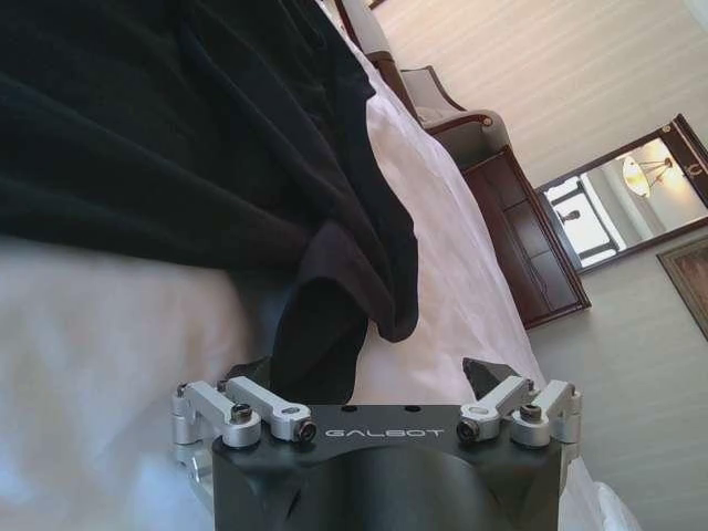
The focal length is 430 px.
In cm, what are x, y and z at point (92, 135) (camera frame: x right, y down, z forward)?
(-9.7, -5.1, 16.3)

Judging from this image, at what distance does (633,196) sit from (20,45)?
11.052 ft

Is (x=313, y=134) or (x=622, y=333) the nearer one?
(x=313, y=134)

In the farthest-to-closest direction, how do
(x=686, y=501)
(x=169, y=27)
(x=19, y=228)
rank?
(x=686, y=501), (x=169, y=27), (x=19, y=228)

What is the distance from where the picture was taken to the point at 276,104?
30.0 centimetres

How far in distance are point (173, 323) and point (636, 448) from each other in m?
3.311

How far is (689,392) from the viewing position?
2.596 meters

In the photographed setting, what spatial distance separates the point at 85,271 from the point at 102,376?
3.8cm

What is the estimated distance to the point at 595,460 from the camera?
2.766m

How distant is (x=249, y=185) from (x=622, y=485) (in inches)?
130.45

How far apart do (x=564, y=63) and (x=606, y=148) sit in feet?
2.433

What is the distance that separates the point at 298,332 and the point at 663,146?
339.7cm

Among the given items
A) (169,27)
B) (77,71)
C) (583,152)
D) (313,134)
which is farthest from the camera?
(583,152)

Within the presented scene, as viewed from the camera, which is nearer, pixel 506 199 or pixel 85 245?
pixel 85 245

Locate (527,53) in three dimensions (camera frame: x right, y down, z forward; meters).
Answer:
(1.377, -1.664, 3.318)

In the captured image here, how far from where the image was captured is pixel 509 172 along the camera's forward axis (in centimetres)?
281.3

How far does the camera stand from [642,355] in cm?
273.2

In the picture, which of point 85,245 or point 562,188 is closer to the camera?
point 85,245

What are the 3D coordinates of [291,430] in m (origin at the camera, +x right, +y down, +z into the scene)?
(-0.015, 0.044, 0.117)

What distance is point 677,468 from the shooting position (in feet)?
8.447

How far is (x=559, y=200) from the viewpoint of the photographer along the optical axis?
304.5 centimetres

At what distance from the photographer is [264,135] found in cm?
26.9

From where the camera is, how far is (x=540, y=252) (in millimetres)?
2658
